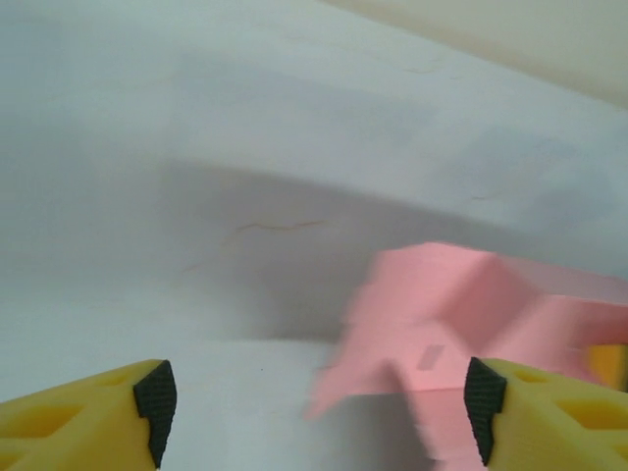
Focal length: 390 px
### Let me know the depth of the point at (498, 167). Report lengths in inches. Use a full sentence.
Relative to the camera, the point at (498, 167) sits at a depth of 17.4 inches.

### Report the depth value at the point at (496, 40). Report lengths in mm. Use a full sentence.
The depth of the point at (496, 40) is 513 millimeters.

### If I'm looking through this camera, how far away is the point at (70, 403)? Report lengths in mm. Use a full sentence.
The distance from the camera to the point at (70, 403) is 71 millimeters.

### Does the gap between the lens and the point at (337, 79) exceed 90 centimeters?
no

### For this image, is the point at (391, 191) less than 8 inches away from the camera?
no

